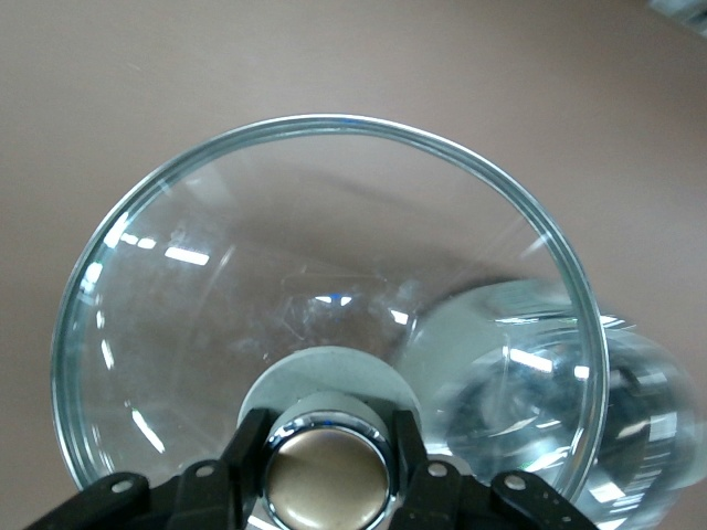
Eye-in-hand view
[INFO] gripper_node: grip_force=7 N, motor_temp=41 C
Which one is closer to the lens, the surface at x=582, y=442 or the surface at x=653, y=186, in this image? surface at x=582, y=442
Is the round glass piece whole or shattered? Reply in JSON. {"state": "whole"}
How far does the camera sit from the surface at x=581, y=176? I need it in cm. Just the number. 41.9
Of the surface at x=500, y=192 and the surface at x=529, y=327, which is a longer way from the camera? surface at x=529, y=327
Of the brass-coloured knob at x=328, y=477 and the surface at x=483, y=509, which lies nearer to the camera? surface at x=483, y=509
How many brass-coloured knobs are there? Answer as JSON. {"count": 1}
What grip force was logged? The logged grip force was 7 N.
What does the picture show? A round clear glass piece with a brass-coloured knob sits between black gripper fingers, with another clear object behind it on a plain beige-brown surface.
